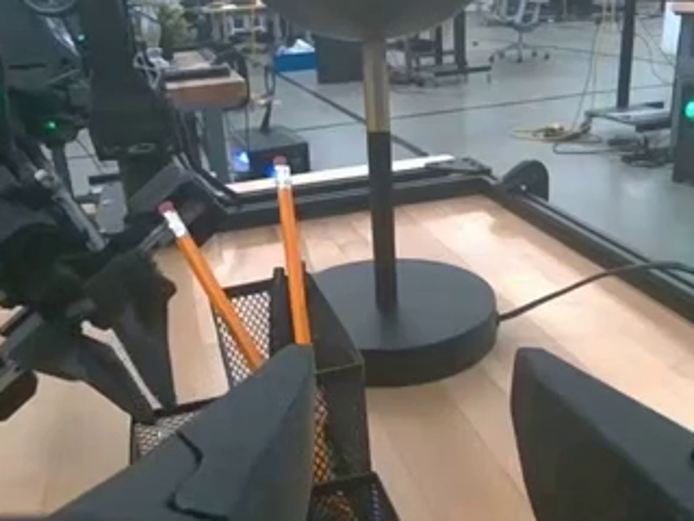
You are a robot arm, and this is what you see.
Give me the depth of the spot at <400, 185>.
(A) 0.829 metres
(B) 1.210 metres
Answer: A
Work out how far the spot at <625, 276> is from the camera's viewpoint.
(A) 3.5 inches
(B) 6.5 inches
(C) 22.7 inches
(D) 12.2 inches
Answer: C
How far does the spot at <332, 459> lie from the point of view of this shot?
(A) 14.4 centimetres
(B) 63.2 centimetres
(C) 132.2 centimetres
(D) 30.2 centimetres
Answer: D
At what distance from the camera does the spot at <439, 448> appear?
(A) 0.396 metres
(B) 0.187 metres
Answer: A
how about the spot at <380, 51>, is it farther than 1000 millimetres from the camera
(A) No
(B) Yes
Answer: A
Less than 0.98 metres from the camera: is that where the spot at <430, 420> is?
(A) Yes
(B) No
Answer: A
